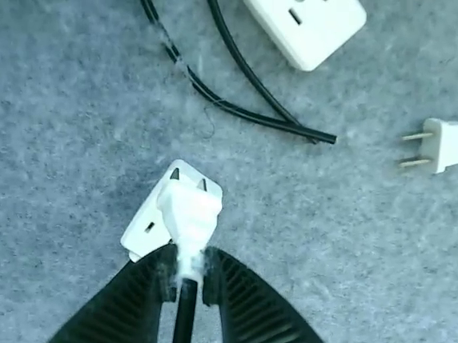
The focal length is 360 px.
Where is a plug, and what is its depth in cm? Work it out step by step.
Position in the image: (442, 148)
Endpoints: (430, 171), (437, 119)
Size in pixels = √((437 - 430)² + (171 - 119)²) = 52 px
Physical size ≈ 2.3 cm
Distance = focal length · physical size / size in pixels = 360 · 2.3 / 52 = 15.9 cm
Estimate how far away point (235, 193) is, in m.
0.179
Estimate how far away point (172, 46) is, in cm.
15.0
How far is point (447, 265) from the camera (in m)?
0.198
